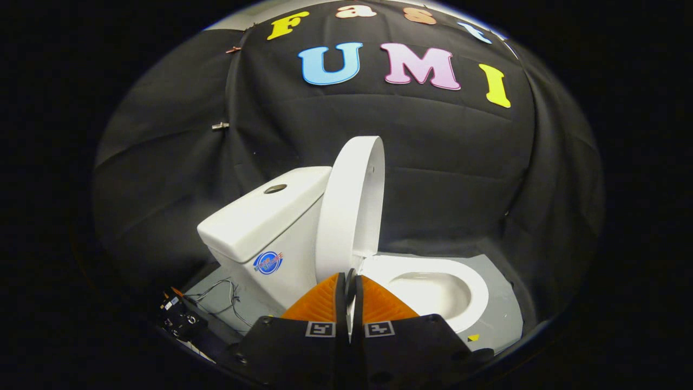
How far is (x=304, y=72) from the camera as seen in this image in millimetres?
638

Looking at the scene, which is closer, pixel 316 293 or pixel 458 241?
pixel 316 293

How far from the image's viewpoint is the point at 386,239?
1013mm

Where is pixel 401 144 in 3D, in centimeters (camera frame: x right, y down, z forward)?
(22.2, -29.6, 73.1)

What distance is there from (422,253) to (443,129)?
81.5 centimetres

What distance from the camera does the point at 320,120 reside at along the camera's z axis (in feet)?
2.45

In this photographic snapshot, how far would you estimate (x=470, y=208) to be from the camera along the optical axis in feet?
2.64

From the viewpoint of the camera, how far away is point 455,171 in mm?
732

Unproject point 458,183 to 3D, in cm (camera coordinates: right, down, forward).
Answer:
(52.7, -10.4, 75.7)

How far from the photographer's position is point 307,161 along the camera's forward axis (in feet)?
2.85

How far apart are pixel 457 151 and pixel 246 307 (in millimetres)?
1319

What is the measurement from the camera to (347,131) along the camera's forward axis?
0.75 metres

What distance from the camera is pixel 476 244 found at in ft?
3.01

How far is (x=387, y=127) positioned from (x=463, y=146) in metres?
0.37

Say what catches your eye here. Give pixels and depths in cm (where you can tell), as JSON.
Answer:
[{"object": "toilet lid", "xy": [352, 206], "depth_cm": 13.8}, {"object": "seat", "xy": [433, 271]}, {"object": "tank", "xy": [260, 222], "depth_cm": 20.8}]

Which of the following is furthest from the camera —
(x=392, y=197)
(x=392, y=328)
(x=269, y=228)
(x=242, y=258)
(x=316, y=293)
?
(x=392, y=197)

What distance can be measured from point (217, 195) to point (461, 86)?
1533mm

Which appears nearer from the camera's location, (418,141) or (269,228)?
(269,228)
